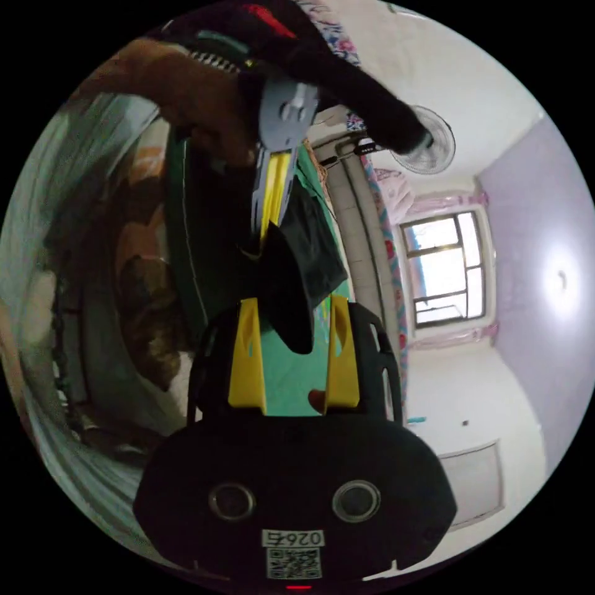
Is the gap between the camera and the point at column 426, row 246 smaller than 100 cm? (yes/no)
No.

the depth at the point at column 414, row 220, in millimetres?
2869 mm.

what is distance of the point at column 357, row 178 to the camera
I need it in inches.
53.6 in.

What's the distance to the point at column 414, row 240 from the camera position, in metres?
2.977 m.

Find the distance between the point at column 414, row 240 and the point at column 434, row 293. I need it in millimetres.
1182 mm.

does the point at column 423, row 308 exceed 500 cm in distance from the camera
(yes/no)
No.

